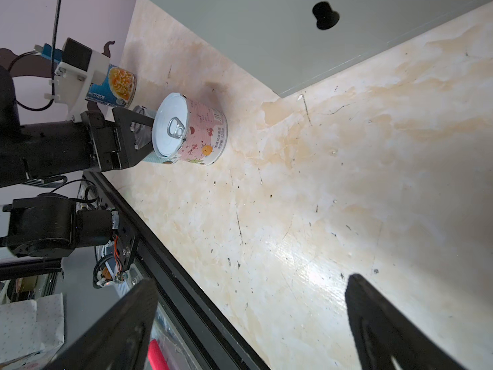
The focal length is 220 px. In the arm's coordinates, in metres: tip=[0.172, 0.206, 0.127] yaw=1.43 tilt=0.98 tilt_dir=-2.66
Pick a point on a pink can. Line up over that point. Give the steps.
Pink can: at (196, 130)
Spot straight below the gripper: (341, 257)
Gap right in the picture ≈ -0.129 m
Gap up in the picture ≈ 0.120 m
Picture right, in the arm's axes = (cos(yaw), sin(yaw)) = (cos(1.43), sin(1.43)) = (0.140, 0.990)
Picture up, in the arm's axes = (-sin(yaw), cos(yaw)) = (-0.990, 0.140)
Move = gap right * picture right + gap up * picture up = -0.129 * (0.140, 0.990) + 0.120 * (-0.990, 0.140) = (-0.137, -0.111) m
New position = tip + move = (0.172, 0.206) + (-0.137, -0.111) = (0.035, 0.095) m
Distance to move = sqrt((-0.137)^2 + (-0.111)^2) = 0.176 m
Already lined up (within 0.02 m)? 0.176 >= 0.02, so no
